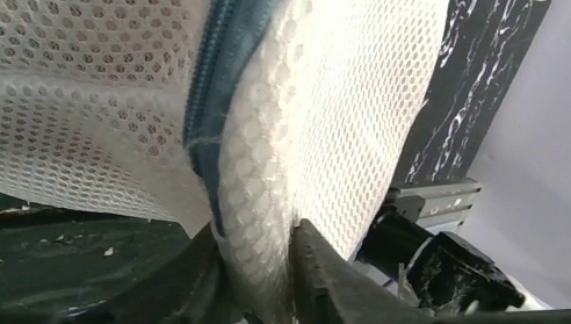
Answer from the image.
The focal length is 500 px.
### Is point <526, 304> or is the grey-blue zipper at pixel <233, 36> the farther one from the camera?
Point <526, 304>

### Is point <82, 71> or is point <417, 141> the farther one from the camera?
Point <417, 141>

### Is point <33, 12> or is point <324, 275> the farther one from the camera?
Point <33, 12>

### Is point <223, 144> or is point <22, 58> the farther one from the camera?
Point <22, 58>

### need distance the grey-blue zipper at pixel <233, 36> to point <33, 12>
~69 millimetres

